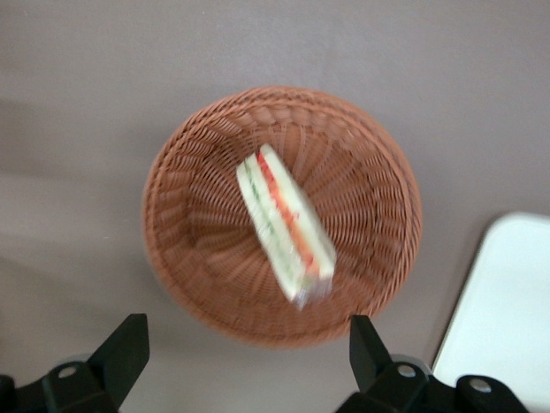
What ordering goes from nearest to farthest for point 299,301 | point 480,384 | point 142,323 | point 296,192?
1. point 480,384
2. point 142,323
3. point 299,301
4. point 296,192

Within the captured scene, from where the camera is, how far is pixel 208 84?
0.372m

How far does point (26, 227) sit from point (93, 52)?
233 millimetres

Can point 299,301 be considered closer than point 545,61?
Yes

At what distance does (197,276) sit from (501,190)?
14.60 inches

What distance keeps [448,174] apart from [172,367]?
17.59 inches

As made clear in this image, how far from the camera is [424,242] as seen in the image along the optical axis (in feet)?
1.364

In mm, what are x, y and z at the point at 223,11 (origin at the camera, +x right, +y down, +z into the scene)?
(-53, -198, 350)

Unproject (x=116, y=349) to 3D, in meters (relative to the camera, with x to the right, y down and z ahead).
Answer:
(-0.055, 0.050, 0.118)

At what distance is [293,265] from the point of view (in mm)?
297

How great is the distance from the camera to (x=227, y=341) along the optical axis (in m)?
0.471

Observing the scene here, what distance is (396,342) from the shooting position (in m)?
0.461

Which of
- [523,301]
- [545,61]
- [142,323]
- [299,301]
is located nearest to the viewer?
[142,323]

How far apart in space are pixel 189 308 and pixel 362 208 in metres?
0.230

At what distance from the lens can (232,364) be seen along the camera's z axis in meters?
0.482

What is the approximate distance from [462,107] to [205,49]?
282 mm

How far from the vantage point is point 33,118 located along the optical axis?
1.278ft

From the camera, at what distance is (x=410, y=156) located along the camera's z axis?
15.18 inches

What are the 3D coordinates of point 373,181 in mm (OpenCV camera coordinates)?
(109, -27, 378)

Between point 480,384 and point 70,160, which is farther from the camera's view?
point 70,160

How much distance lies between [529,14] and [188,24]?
0.342 m

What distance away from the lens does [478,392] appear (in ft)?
0.299

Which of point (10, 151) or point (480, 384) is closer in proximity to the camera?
point (480, 384)
